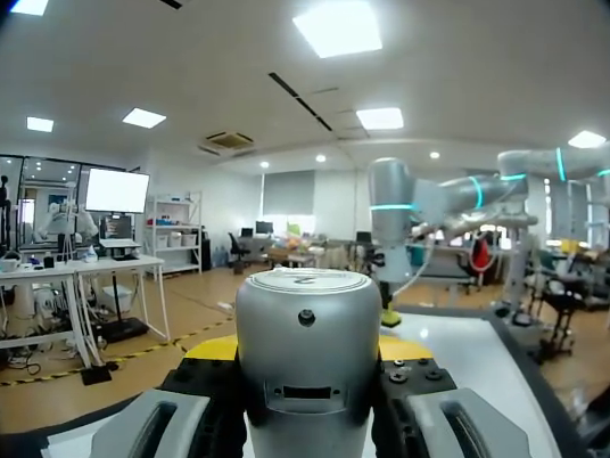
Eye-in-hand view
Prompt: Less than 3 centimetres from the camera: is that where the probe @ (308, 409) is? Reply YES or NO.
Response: NO

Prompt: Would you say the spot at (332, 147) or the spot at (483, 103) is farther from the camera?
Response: the spot at (332, 147)

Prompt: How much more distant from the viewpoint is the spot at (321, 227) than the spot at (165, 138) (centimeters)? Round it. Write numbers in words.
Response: one hundred eighty-four centimetres

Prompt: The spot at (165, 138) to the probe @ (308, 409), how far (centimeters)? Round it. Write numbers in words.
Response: four hundred seventy-nine centimetres

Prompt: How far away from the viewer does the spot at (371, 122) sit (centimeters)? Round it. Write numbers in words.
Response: three hundred twenty-one centimetres

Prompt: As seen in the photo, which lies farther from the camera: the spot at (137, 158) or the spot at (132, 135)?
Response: the spot at (137, 158)

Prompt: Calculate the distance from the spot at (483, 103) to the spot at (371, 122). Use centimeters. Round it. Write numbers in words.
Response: one hundred sixty-six centimetres

